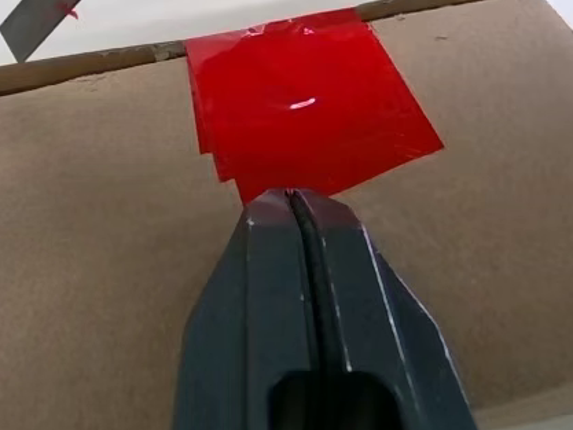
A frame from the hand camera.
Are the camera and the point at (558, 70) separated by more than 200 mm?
nope

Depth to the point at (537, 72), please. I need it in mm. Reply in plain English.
The picture puts the point at (537, 72) at a depth of 132 mm.

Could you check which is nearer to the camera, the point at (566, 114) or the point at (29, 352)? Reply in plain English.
Looking at the point at (566, 114) and the point at (29, 352), the camera sits closer to the point at (29, 352).

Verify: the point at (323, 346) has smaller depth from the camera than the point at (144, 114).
yep

